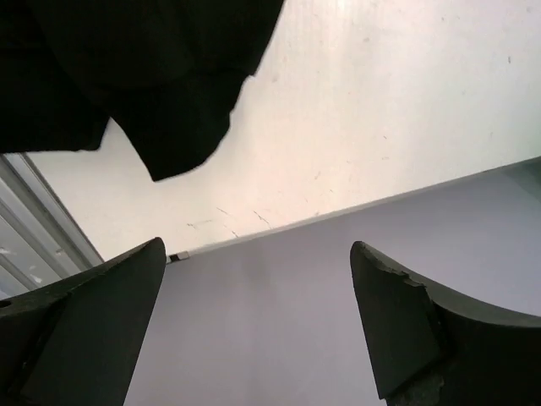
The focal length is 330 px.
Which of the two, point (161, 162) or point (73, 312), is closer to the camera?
point (73, 312)

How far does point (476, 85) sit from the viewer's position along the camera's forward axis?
27.1cm

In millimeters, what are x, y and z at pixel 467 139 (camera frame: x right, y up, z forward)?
(188, 66, 313)

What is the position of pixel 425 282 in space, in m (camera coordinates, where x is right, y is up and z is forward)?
(0.044, -0.021, 0.095)

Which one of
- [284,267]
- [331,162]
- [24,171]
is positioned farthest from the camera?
[284,267]

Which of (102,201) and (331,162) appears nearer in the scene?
(102,201)

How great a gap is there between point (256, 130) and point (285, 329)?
0.18 metres

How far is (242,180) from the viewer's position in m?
0.27

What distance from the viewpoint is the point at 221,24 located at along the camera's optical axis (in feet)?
0.57

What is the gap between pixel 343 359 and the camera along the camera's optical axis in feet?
0.92

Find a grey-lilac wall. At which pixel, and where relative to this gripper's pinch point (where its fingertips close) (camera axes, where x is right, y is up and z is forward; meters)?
(297, 337), offset (0.030, -0.100, 0.147)

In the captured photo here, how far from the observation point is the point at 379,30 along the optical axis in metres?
0.22

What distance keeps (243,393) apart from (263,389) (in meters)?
0.02

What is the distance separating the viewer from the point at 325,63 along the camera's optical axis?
223 mm

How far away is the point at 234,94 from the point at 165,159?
0.06 metres

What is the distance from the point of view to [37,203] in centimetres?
23.7

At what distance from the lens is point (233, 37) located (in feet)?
0.59
